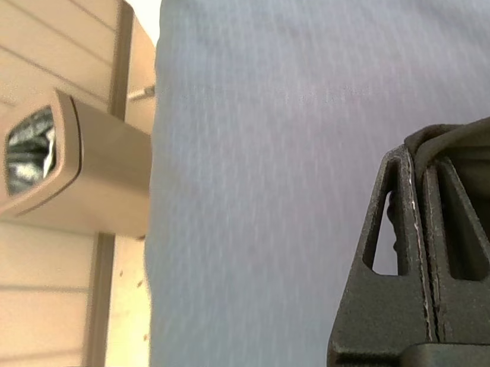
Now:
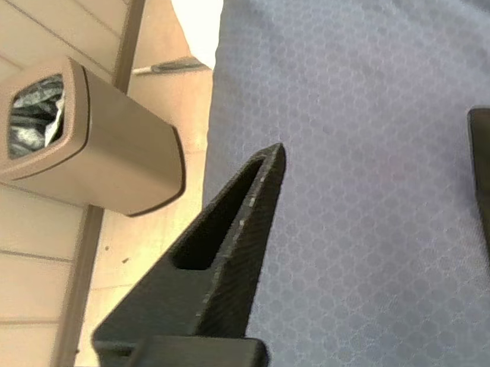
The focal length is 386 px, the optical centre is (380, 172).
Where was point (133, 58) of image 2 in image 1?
[127, 84]
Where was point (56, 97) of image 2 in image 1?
[48, 130]
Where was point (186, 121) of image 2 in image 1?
hidden
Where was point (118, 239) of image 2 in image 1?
[130, 263]
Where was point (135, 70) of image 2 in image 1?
[129, 95]
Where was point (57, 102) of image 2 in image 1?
[48, 134]
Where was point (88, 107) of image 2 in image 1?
[78, 135]
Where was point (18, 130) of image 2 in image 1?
[16, 167]
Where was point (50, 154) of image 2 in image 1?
[43, 187]
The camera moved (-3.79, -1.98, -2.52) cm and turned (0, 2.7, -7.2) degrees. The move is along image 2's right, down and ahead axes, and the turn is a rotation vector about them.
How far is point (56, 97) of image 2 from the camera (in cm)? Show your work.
Same point in image 1: (48, 130)
Lens distortion: too large to triangulate
Depth ≈ 71.6 cm
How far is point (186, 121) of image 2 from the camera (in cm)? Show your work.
Same point in image 1: hidden, so can't triangulate
Depth ≈ 97.9 cm
